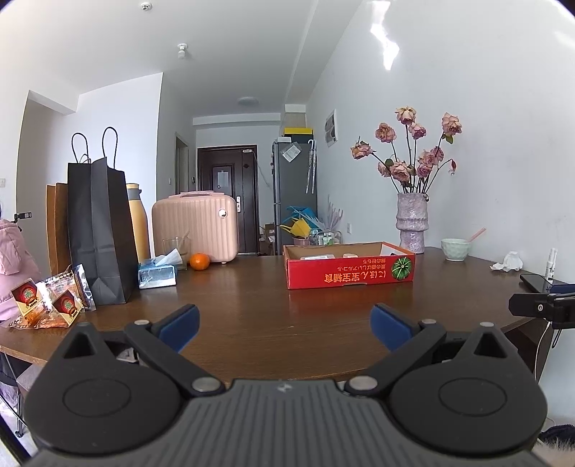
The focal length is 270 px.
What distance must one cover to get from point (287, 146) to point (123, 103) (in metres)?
2.23

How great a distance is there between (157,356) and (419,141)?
140.5 cm

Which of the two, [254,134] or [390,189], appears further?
[254,134]

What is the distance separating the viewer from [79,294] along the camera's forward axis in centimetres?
43.8

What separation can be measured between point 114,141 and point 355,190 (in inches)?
110.54

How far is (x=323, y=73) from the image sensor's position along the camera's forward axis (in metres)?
2.70

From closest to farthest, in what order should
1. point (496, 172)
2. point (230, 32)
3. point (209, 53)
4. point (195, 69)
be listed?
point (496, 172)
point (230, 32)
point (209, 53)
point (195, 69)

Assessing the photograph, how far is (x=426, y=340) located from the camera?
0.253 ft

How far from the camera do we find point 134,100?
2591 mm

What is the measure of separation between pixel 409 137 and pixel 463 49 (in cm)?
60.4

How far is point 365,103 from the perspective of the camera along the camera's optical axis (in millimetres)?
1738

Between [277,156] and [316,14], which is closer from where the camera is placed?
[316,14]

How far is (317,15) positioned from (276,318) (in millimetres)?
2388

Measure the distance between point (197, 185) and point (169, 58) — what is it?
278.7 centimetres

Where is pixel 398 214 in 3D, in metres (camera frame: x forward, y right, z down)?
(1.001, 0.447, -0.101)

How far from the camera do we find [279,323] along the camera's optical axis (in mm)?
432

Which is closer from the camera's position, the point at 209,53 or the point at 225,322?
the point at 225,322

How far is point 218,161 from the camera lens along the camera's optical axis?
4914mm

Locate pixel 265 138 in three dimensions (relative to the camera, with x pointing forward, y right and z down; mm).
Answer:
(4914, -402, -1970)

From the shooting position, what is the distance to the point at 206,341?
14.58 inches

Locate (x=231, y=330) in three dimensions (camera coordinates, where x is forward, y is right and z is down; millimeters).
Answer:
(411, -87, 145)

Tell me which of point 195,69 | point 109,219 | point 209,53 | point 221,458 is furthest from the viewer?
point 195,69

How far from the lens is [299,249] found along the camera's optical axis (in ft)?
2.71
